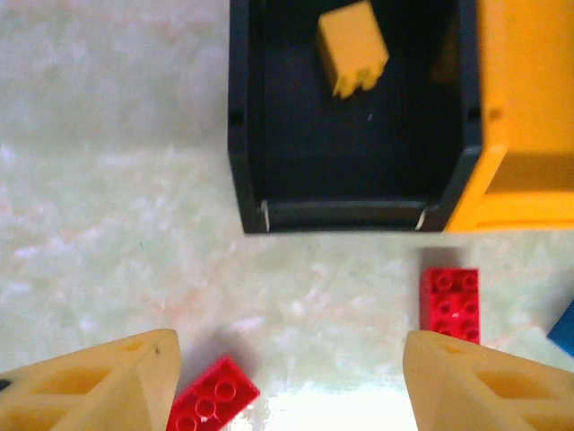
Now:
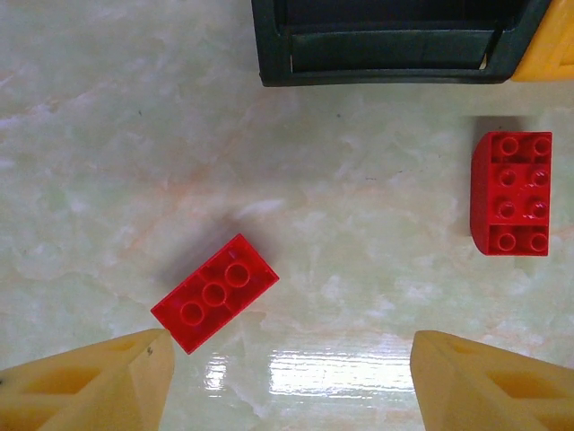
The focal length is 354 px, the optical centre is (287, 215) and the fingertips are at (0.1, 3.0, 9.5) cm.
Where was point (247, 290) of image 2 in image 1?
[233, 404]
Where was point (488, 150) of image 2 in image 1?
[429, 283]
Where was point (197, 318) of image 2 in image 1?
[191, 428]
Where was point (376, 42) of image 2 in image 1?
[335, 209]
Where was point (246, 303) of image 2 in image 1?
[232, 415]
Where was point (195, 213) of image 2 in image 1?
[189, 330]
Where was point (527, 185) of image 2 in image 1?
[461, 311]
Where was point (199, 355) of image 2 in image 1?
out of view
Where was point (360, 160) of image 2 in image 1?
[327, 284]
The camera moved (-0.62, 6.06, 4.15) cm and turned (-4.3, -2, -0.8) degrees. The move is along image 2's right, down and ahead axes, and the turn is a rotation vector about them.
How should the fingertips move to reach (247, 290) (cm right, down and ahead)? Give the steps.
Same point in image 1: (233, 404)
Lens distortion: small
Without the rotation = (233, 404) rotated by (4.3, 2, 0.8) degrees = (245, 370)
Shift in y = 370 - 290 = 80 px
Pixels from centre = 370 - 215 = 155 px
Depth = (focal length * move down - pixels from centre * move ahead) / shift = (354 * 6.06 - 155 * 4.15) / 80 = (2145.24 - 643.25) / 80 = 1501.99 / 80 = 18.8 cm
Right of the camera = (x - centre x) * depth / focal length = (247 - 287) * 18.8 / 354 = -2.1 cm
Down from the camera = (y - centre y) * depth / focal length = (290 - 215) * 18.8 / 354 = 4.0 cm
From the fingertips = (right, down, depth) - fingertips = (-2.1, 4.0, 18.8) - (0.1, 3.0, 9.5) = (-2.2, 1.0, 9.3) cm
Would the fingertips close on that exact spot? no
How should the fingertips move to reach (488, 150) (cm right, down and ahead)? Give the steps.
Same point in image 1: (429, 283)
Lens distortion: small
Without the rotation = (429, 283) rotated by (4.3, 2, 0.8) degrees = (441, 259)
Shift in y = 259 - 150 = 109 px
Pixels from centre = 259 - 215 = 44 px
Depth = (focal length * move down - pixels from centre * move ahead) / shift = (354 * 6.06 - 44 * 4.15) / 109 = (2145.24 - 182.6) / 109 = 1962.64 / 109 = 18.0 cm
Right of the camera = (x - centre x) * depth / focal length = (488 - 287) * 18.0 / 354 = 10.2 cm
Down from the camera = (y - centre y) * depth / focal length = (150 - 215) * 18.0 / 354 = -3.3 cm
From the fingertips = (right, down, depth) - fingertips = (10.2, -3.3, 18.0) - (0.1, 3.0, 9.5) = (10.1, -6.3, 8.5) cm
Would the fingertips close on that exact spot? no
